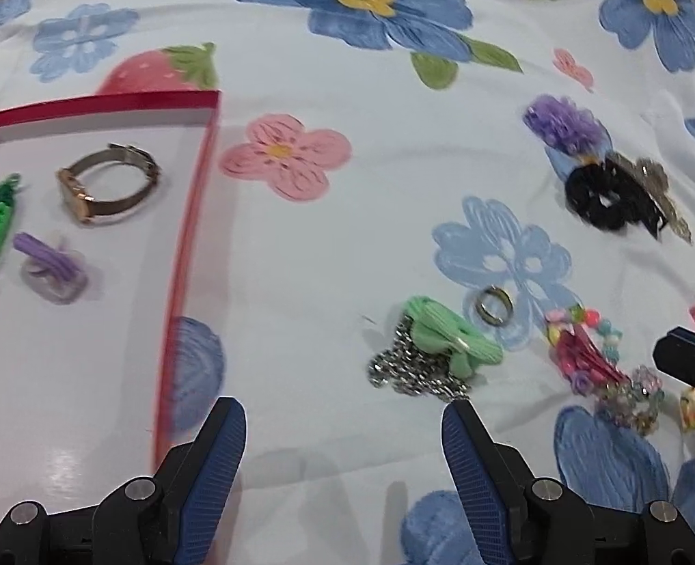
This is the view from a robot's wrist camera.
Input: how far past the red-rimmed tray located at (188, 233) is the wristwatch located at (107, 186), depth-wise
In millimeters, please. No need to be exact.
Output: 29
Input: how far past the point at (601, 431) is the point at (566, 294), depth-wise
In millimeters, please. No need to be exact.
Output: 58
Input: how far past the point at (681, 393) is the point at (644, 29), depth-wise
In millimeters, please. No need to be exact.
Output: 247
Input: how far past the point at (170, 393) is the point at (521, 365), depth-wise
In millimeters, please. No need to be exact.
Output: 48
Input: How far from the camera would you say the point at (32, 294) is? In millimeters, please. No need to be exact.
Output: 175
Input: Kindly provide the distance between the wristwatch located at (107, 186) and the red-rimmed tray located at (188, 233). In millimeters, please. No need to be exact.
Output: 82
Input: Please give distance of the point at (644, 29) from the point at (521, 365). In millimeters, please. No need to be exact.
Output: 647
